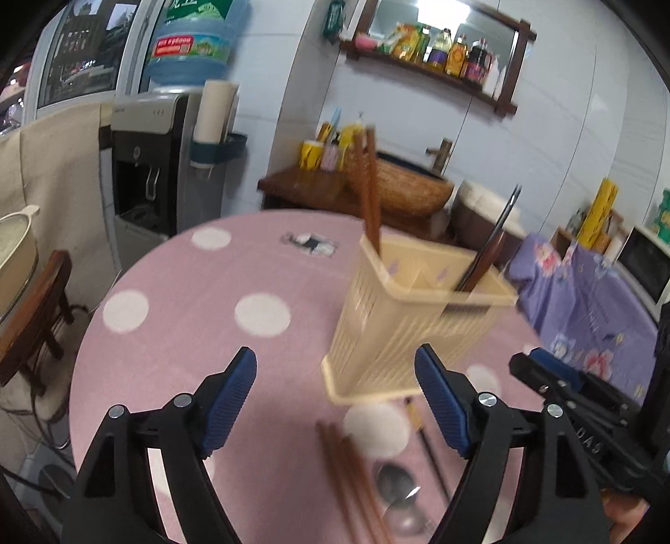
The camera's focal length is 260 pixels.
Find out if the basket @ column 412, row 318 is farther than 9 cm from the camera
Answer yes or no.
Yes
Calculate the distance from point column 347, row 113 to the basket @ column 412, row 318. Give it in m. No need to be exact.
1.06 m
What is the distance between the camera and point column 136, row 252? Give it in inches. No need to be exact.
26 in
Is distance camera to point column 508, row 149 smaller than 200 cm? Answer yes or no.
Yes
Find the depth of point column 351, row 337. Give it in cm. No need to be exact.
20 cm
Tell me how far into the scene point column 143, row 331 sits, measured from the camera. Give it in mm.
229 mm
